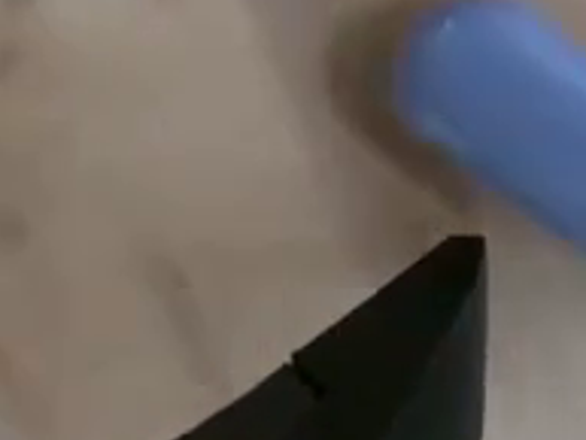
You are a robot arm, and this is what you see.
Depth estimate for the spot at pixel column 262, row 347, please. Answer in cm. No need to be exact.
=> Close to 13 centimeters.
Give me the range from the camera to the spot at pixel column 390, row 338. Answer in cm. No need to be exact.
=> 8 centimeters or so.
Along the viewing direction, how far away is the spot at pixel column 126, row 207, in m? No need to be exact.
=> Roughly 0.12 meters from the viewpoint.
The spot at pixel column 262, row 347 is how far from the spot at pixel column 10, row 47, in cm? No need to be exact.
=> ~5 centimeters
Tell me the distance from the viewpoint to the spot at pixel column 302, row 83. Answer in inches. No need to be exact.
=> The depth is 5 inches.
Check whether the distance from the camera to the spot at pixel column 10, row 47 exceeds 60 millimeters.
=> Yes.
